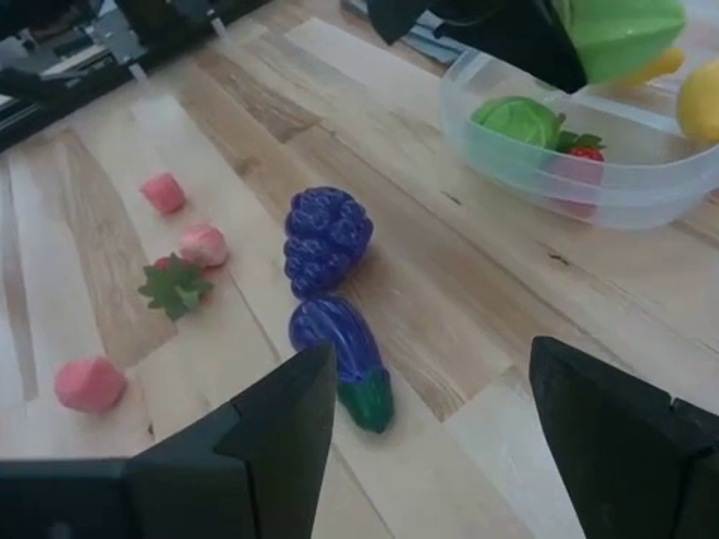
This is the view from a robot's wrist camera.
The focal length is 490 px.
Does the purple toy eggplant at (x=328, y=321) appear on the right-hand side relative to the gripper?
A: No B: Yes

A

How far from the tips of my gripper is the pink fruit at (x=89, y=382)?
A: 112 millimeters B: 229 millimeters

B

What's the remaining forward stroke to the purple toy eggplant at (x=328, y=321)?
A: 67 millimeters B: 194 millimeters C: 114 millimeters

C

